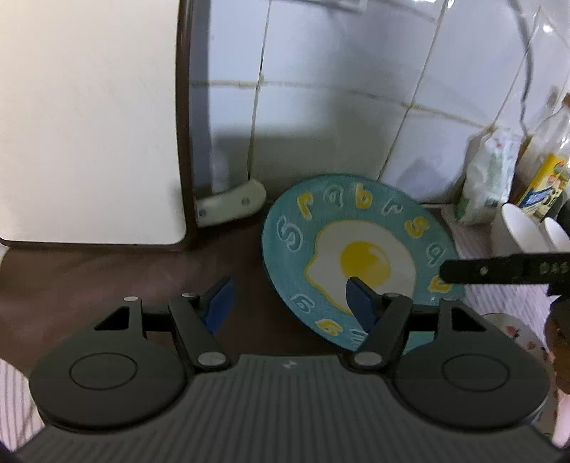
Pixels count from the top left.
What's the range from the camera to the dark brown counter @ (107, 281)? about 18.7 cm
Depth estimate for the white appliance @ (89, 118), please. about 12.8 cm
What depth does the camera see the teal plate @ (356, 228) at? about 26.8 cm
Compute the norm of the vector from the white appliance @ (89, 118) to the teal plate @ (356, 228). about 25.3 cm
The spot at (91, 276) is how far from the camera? about 18.5 cm
